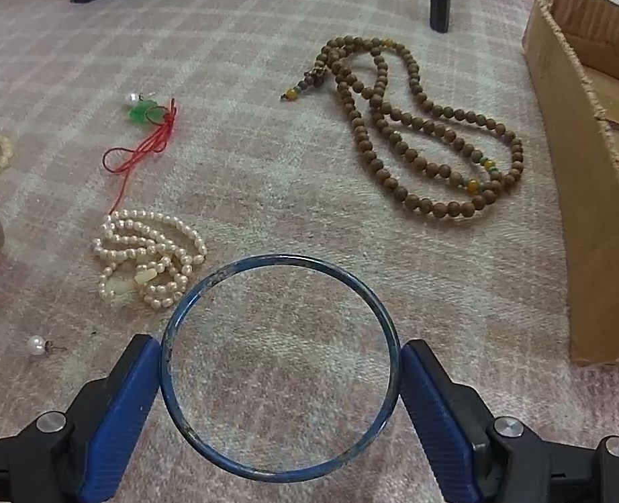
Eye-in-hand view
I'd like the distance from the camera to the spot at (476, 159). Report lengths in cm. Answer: 19.1
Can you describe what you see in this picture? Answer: My gripper holds a dark blue ring-shaped bangle above a checked cloth, with a brown bead necklace, a string of pearly beads, a red cord with a green piece, a small pearl piece and part of a cardboard box around it.
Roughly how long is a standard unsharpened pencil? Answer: About 19 centimetres
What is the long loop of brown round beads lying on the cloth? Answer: A beaded necklace
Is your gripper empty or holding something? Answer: Holding something
